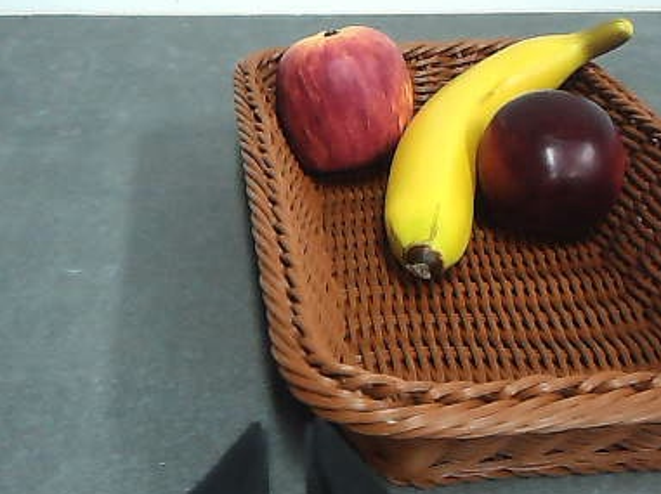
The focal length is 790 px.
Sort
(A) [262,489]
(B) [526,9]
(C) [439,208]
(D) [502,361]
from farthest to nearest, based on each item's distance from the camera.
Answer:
(B) [526,9], (C) [439,208], (D) [502,361], (A) [262,489]

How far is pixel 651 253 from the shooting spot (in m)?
0.34

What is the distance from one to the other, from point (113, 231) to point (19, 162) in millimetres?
102

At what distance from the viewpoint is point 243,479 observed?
100mm

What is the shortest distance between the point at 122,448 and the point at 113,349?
0.178 feet

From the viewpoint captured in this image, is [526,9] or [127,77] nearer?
[127,77]

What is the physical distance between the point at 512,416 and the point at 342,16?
0.57m

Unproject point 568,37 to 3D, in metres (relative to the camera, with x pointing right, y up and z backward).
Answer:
(0.127, 0.112, -0.431)

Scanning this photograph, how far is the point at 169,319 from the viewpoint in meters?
0.33

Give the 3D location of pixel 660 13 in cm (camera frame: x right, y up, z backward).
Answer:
(30.5, 21.7, -75.4)

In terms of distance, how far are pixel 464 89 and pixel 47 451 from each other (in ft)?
0.88

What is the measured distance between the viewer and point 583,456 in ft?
0.85

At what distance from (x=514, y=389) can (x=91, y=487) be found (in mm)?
140

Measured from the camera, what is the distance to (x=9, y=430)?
274mm

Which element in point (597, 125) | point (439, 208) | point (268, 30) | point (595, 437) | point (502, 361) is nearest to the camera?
point (595, 437)

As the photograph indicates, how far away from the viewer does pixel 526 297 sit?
343 mm

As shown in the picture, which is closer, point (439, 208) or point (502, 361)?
point (502, 361)

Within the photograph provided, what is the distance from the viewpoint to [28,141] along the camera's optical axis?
1.545ft

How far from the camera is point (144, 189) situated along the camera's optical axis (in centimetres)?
42.6

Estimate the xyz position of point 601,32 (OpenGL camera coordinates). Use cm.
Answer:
(13.9, 11.1, -41.9)

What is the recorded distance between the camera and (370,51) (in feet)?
1.30

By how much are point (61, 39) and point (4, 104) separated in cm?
14.1

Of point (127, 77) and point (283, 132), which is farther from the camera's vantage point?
point (127, 77)
